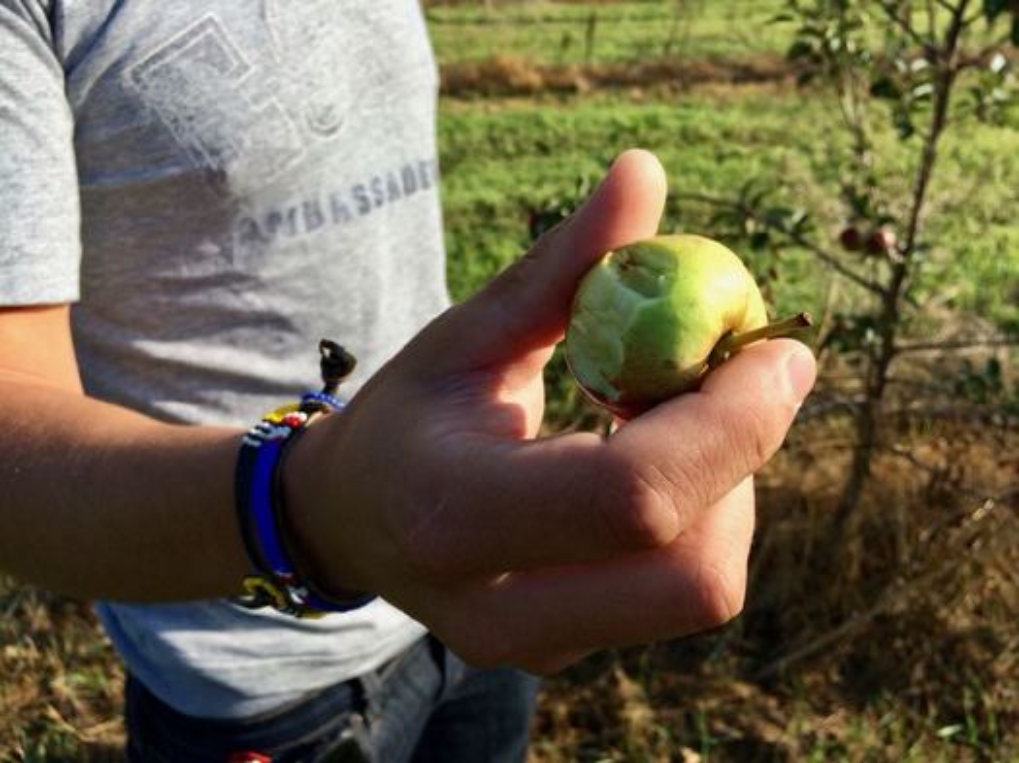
For the green apple located at (662, 319), the width is 58 mm.
Physically, the blue beaded bracelet located at (270, 507) is about 76 mm in length.
Seen from the camera, the green apple located at (662, 319) lies at a depth of 516 mm.
The blue beaded bracelet located at (270, 507) sits 494 mm from the camera.
